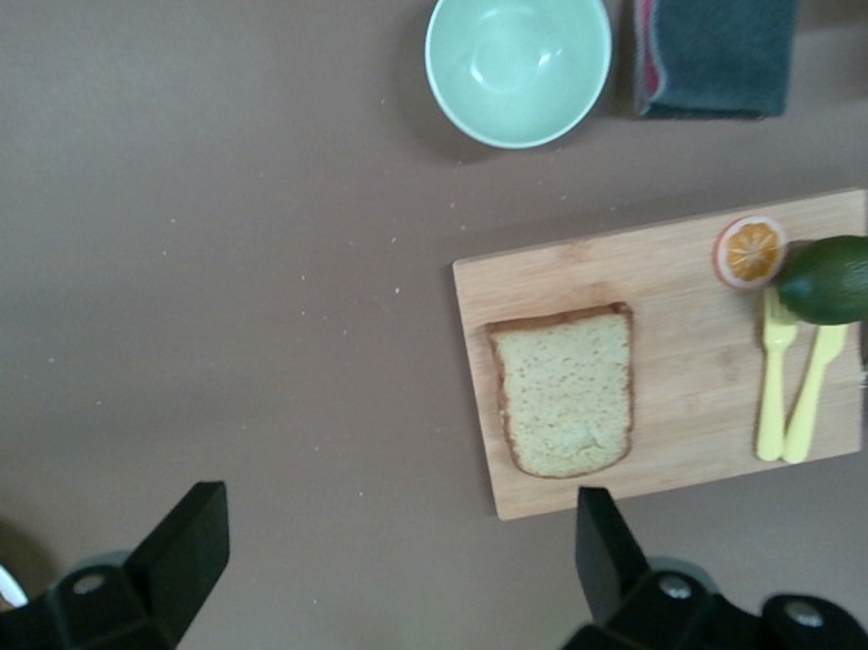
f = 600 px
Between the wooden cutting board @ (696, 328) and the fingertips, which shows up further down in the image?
The fingertips are further down in the image.
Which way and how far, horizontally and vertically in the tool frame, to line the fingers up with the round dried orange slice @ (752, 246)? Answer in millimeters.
Shift 252 mm to the right and 54 mm up.
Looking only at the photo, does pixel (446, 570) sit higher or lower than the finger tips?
In the photo, pixel (446, 570) appears lower than the finger tips.
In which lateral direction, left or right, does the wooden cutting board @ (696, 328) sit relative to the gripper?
It's right for the wooden cutting board @ (696, 328).
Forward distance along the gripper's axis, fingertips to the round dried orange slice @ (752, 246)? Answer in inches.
About 11.9 in, forward only.
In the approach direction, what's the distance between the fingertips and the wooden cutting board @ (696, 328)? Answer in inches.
12.5 in from the fingertips.
